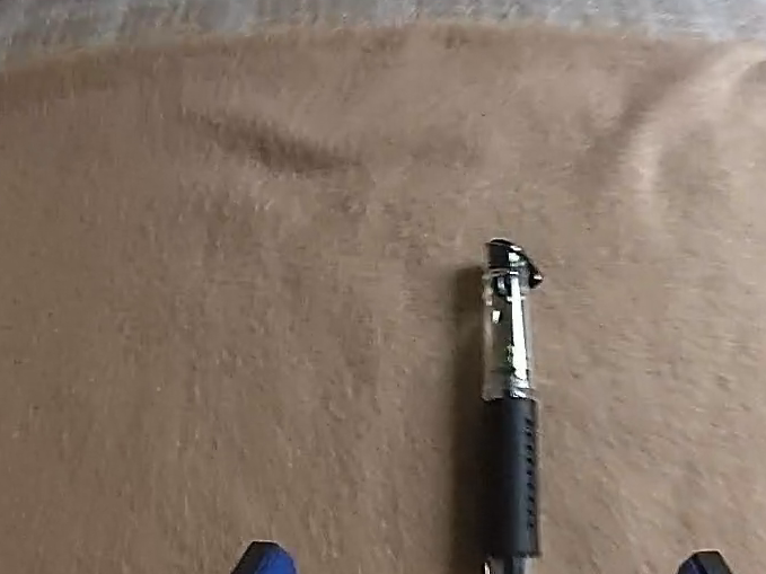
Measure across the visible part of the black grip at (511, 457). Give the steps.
Physical size ~ 3.1 cm
Endpoints: (511, 397), (511, 556)
Apparent size = 556 - 397 = 159 px
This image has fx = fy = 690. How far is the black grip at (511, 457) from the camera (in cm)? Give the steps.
Distance from the camera = focal length * physical size / apparent size = 690 * 3.1 / 159 = 13.5 cm
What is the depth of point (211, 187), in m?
0.164
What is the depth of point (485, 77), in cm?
17.6
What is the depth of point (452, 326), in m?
0.152
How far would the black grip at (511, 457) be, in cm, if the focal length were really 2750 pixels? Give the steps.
Distance from the camera = focal length * physical size / apparent size = 2750 * 3.1 / 159 = 53.6 cm
